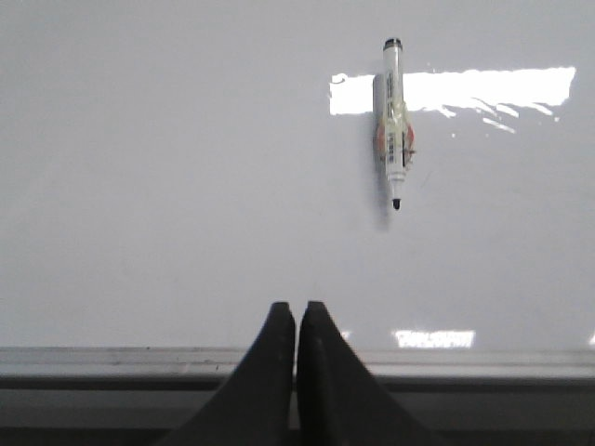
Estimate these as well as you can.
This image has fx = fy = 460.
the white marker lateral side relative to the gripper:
right
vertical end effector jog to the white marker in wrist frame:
up by 1.0 centimeters
